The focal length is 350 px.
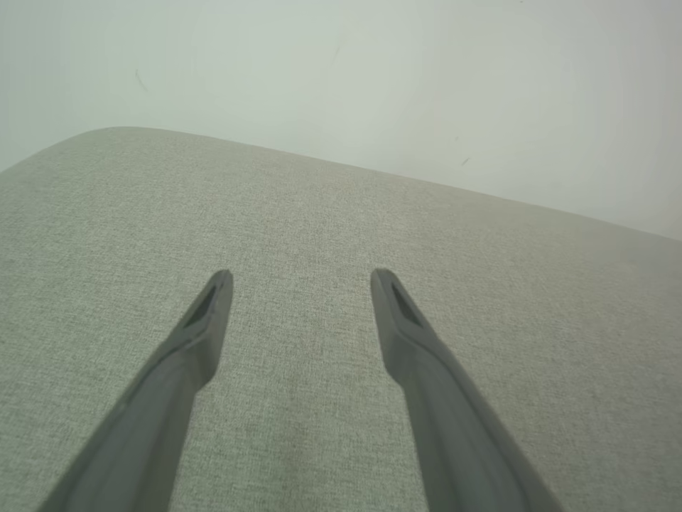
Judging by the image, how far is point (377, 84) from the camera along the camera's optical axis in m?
0.58

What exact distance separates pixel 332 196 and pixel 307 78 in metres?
0.32

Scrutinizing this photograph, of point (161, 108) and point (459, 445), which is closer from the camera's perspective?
point (459, 445)

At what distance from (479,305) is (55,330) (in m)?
0.28

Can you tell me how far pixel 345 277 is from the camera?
25.4cm

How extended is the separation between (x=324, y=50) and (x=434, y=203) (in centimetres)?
33.2

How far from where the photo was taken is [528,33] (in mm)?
559

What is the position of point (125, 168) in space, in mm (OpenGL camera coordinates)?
(-213, 88, -322)

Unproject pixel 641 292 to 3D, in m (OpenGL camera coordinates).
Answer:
(0.281, -0.035, -0.345)

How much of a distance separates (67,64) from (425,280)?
679mm

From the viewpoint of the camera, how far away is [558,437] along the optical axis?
202mm

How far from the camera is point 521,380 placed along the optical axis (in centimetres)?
22.4

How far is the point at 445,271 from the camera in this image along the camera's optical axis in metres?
0.29

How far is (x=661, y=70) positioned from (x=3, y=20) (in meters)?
1.07

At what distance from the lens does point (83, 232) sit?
23.4cm

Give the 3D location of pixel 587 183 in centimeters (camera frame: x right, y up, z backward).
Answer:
(45.7, 13.5, -69.2)

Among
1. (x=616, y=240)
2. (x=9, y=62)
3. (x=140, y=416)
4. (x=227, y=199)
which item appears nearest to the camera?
(x=140, y=416)

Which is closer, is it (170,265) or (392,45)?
(170,265)

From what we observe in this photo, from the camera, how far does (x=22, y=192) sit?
0.27 m

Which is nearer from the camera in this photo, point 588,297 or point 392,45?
point 588,297

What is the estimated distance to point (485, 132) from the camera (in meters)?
0.64

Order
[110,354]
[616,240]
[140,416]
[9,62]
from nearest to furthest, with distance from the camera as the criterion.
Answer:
[140,416]
[110,354]
[616,240]
[9,62]

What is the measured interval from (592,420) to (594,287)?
153 millimetres
